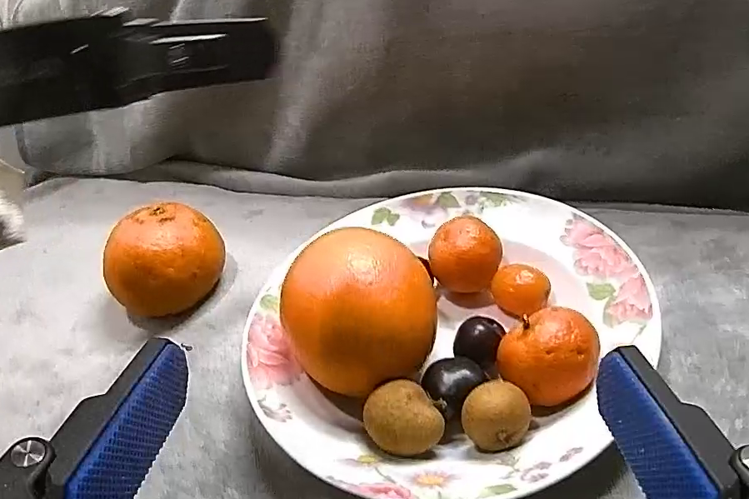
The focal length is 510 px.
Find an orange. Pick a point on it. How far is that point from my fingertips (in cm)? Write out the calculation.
Where the fingertips would meet: pixel (392, 343), depth: about 12.9 cm
Orange: pixel (354, 299), depth: about 18.5 cm
Forward = object depth - fingertip depth = 18.5 - 12.9 = 5.6 cm
Right of the fingertips: about -1.3 cm
Down from the fingertips: about -0.1 cm
Distance = sqrt(forward^2 + right^2 + down^2) = sqrt(5.6^2 + (-1.3)^2 + (-0.1)^2) = 5.7 cm
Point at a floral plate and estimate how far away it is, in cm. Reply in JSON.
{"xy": [595, 276], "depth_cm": 22.3}
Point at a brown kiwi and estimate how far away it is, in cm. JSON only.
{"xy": [401, 419], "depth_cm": 16.7}
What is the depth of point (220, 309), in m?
0.276
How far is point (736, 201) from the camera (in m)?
0.273
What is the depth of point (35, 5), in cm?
38.9
